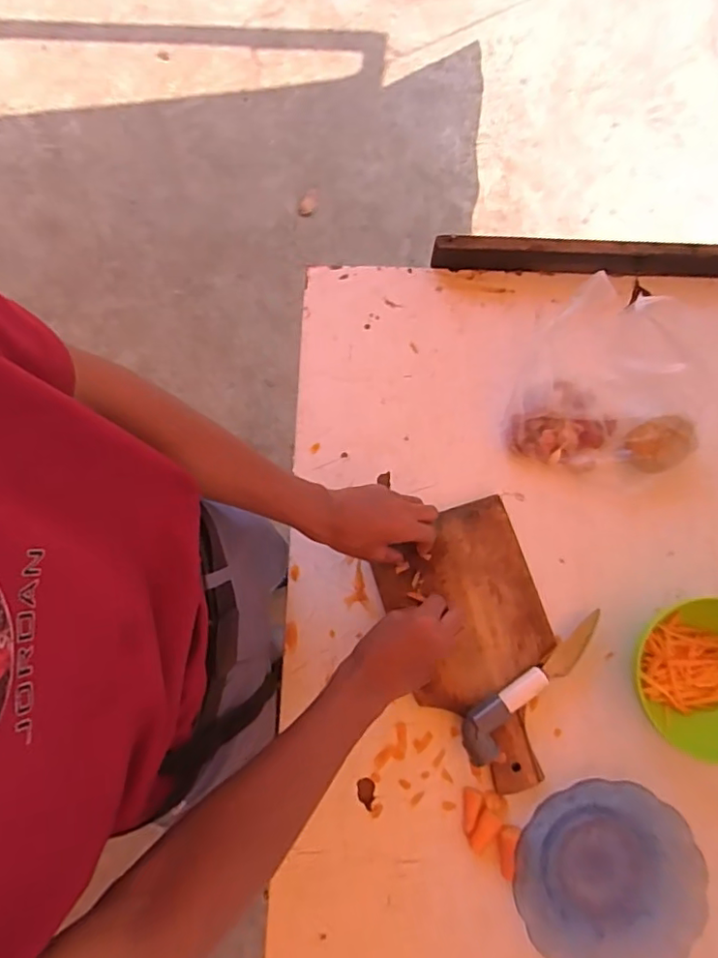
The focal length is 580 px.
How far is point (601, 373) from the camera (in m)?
0.550
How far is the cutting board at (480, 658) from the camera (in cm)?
62.0
